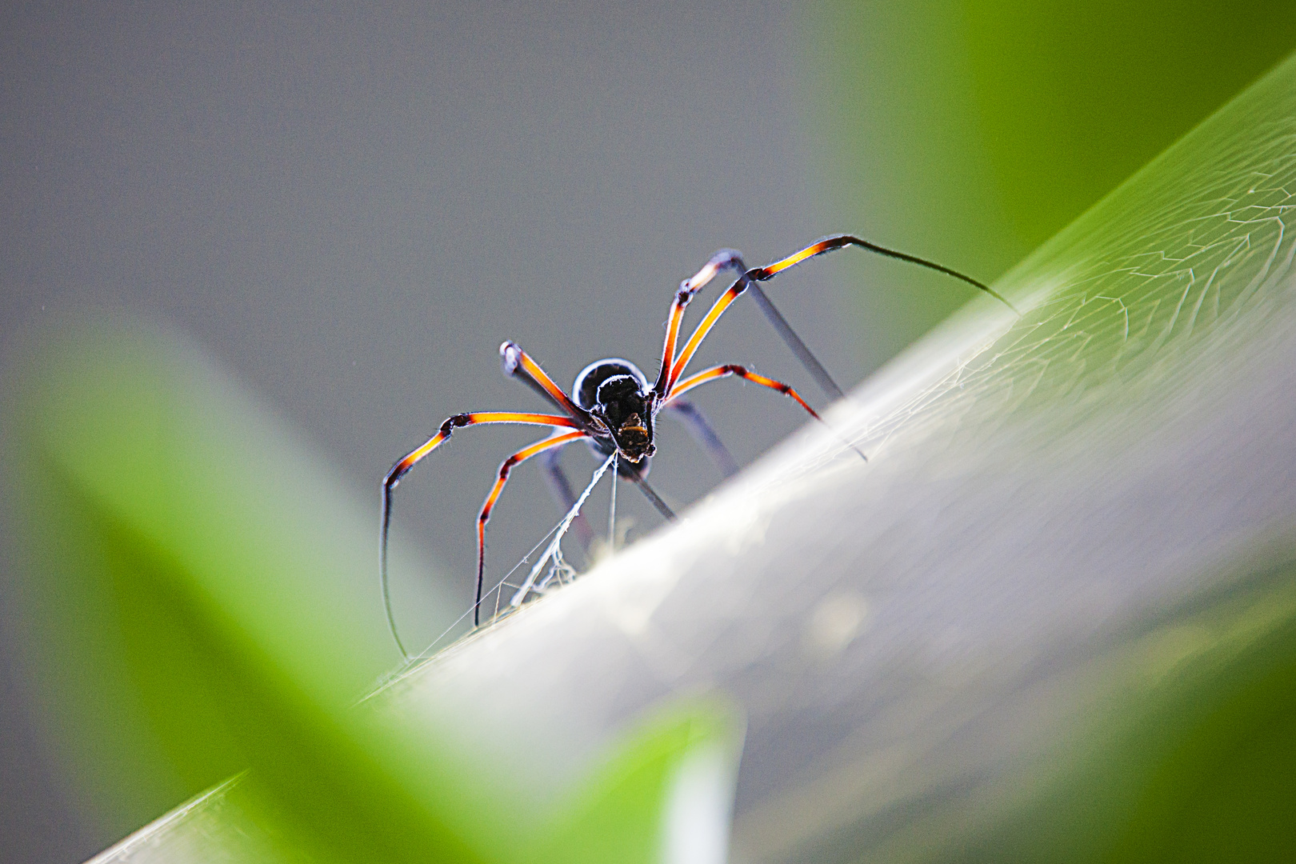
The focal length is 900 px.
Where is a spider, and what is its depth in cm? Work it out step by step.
Pixel: (633, 401)
Edge pixels: (384, 535), (913, 255)
Size in pixels = sqrt((913 - 384)^2 + (535 - 255)^2) = 599 px
True size ≈ 7.8 cm
Distance from the camera = focal length * true size / size in pixels = 900 * 7.8 / 599 = 11.7 cm
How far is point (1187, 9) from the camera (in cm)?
10.8
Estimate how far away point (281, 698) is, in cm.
3.0
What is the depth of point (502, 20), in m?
0.16
